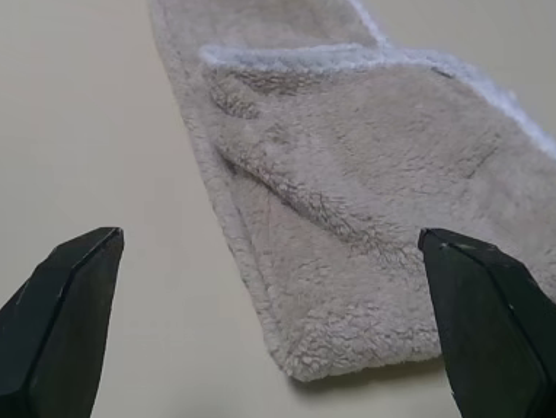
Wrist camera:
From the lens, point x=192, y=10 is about 30.8 centimeters away.
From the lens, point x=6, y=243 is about 19.6 centimeters away.
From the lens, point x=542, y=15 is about 37.1 centimeters away.
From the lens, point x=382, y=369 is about 18.8 centimeters away.
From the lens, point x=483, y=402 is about 9.9 centimeters away.
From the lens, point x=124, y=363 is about 17.4 centimeters away.
